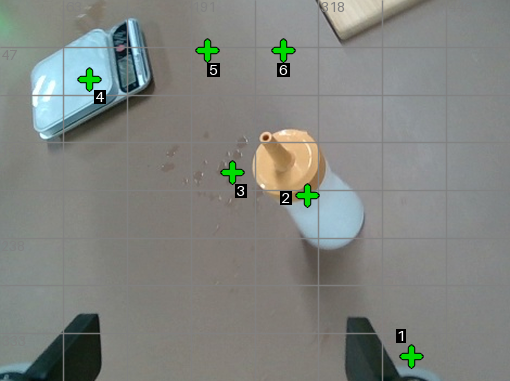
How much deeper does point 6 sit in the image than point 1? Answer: 16.4 centimetres
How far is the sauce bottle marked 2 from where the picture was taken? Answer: 31.5 centimetres
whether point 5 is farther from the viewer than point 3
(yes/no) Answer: yes
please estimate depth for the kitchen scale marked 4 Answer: 61.8 centimetres
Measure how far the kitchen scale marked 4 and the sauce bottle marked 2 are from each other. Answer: 45.0 centimetres
